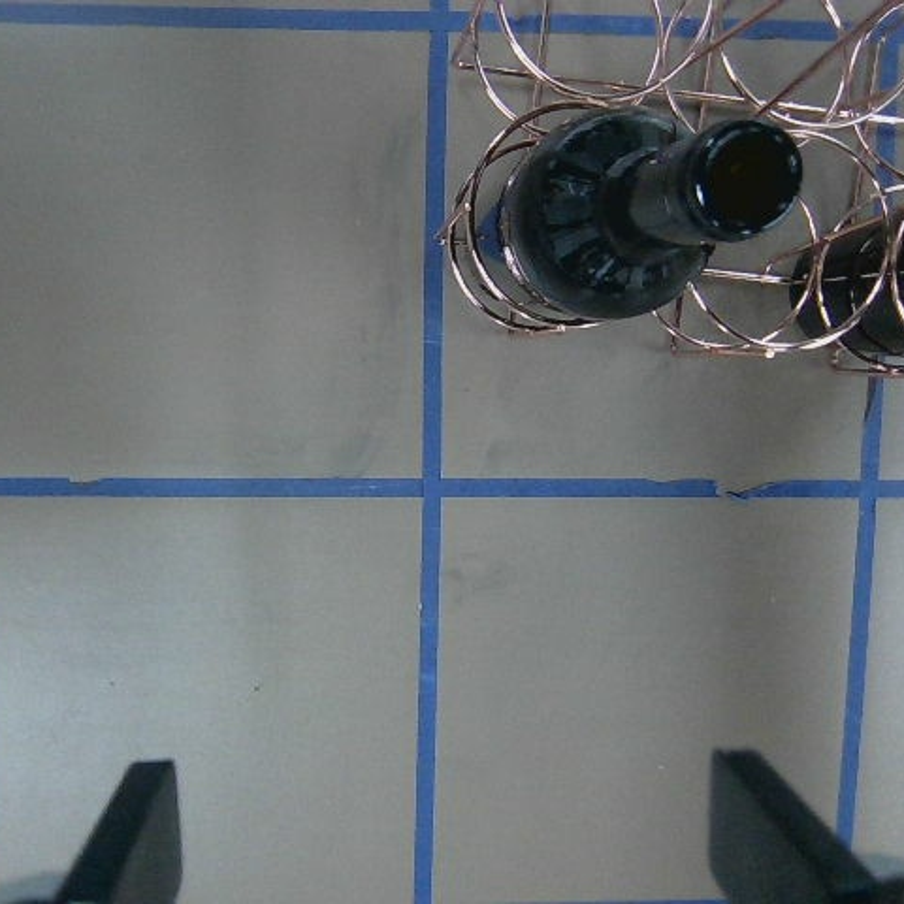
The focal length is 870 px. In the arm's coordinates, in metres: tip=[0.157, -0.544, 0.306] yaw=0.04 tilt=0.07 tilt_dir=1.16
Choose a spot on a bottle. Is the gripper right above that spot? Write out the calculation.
Bottle: pixel (609, 217)
Spot straight below the gripper: (382, 542)
Gap right in the image ≈ 0.064 m
Gap up in the image ≈ 0.126 m
Image right, in the arm's axes = (cos(yaw), sin(yaw)) = (cos(0.04), sin(0.04)) = (0.999, 0.040)
Image up, in the arm's axes = (-sin(yaw), cos(yaw)) = (-0.040, 0.999)
Move = gap right * image right + gap up * image up = 0.064 * (0.999, 0.040) + 0.126 * (-0.040, 0.999) = (0.059, 0.128) m
New position = tip + move = (0.157, -0.544) + (0.059, 0.128) = (0.216, -0.416) m
Distance to move = sqrt(0.059^2 + 0.128^2) = 0.141 m
Lined up (within 0.02 m)? 0.141 >= 0.02, so no
